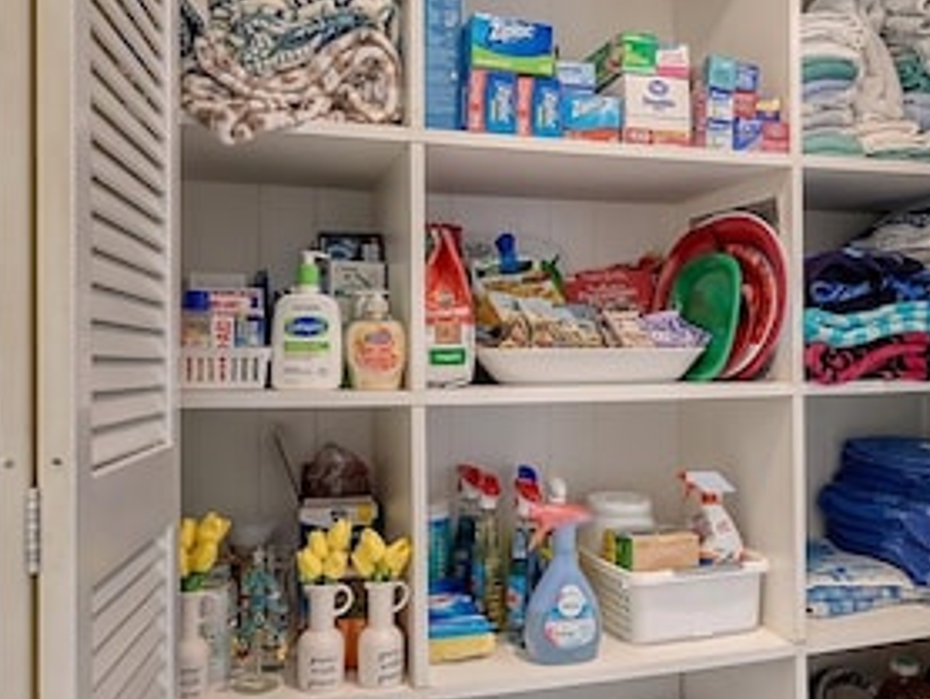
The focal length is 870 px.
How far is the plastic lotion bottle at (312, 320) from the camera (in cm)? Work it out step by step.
Opposite edges: (306, 250), (306, 391)
Physical span ≈ 19.4 cm
Span in pixels = 391 - 250 = 141 px
Distance from the camera = focal length × physical span / span in pixels = 870 × 19.4 / 141 = 119.7 cm
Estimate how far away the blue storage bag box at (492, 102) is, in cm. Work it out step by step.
Opposite edges: (492, 69), (492, 134)
Physical span ≈ 9.6 cm
Span in pixels = 134 - 69 = 65 px
Distance from the camera = focal length × physical span / span in pixels = 870 × 9.6 / 65 = 128.5 cm
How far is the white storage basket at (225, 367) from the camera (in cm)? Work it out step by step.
Opposite edges: (179, 367), (269, 367)
Physical span ≈ 12.1 cm
Span in pixels = 269 - 179 = 90 px
Distance from the camera = focal length × physical span / span in pixels = 870 × 12.1 / 90 = 117.0 cm
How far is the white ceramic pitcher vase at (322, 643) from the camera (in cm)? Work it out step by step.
Opposite edges: (327, 583), (317, 692)
Physical span ≈ 15.0 cm
Span in pixels = √((327 - 317)² + (692 - 583)²) = 109 px
Distance from the camera = focal length × physical span / span in pixels = 870 × 15.0 / 109 = 119.7 cm
